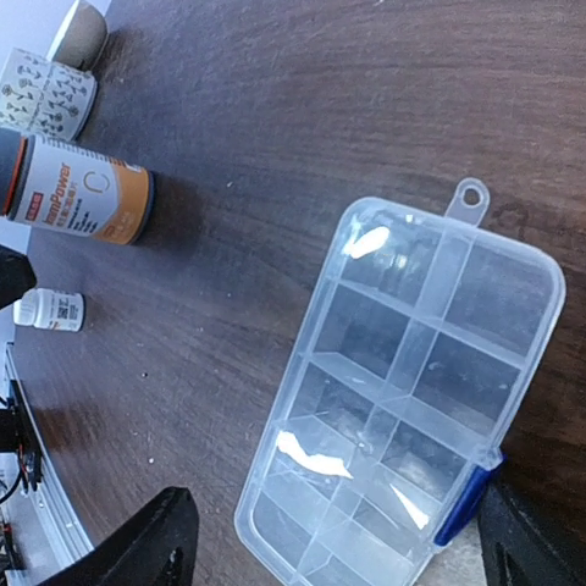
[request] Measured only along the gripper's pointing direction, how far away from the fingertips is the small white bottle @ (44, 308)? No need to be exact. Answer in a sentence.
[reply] Measured along the approach axis, the fingertips are short of the small white bottle @ (44, 308) by 18 cm.
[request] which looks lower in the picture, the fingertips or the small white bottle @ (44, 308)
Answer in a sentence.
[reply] The fingertips are lower in the picture.
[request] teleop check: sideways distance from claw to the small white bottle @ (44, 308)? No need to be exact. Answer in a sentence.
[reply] Lining my fingers up with the small white bottle @ (44, 308) takes a sideways move of 23 cm to the left.
